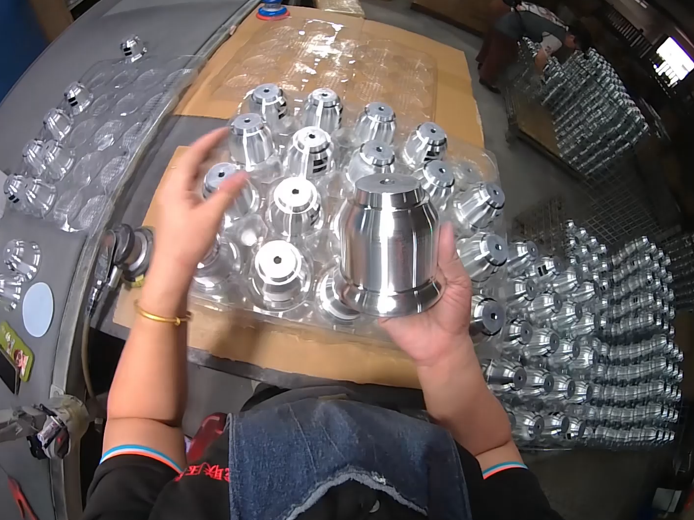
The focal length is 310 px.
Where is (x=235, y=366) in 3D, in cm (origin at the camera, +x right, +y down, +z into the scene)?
(-19.0, 18.0, 47.3)

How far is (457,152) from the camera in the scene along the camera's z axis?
2.219ft

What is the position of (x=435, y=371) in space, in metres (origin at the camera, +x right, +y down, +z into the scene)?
(0.076, 0.093, 0.239)

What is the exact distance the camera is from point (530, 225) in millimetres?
1558

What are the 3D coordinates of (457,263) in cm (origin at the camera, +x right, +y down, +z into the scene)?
(8.6, 0.1, 22.6)

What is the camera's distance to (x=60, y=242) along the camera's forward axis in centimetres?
45.3

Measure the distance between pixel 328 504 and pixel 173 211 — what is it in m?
0.247

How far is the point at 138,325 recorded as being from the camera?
22.8 centimetres

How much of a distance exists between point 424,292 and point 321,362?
0.321 m

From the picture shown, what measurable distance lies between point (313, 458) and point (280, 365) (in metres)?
0.318

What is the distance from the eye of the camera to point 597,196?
1254mm

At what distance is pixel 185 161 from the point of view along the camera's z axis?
0.718 ft

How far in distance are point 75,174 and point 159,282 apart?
0.599 metres

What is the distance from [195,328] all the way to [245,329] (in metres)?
0.092

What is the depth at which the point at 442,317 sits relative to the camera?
0.231m

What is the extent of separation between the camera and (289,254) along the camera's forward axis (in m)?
0.389

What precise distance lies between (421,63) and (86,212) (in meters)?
1.046

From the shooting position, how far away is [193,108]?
60.0 centimetres
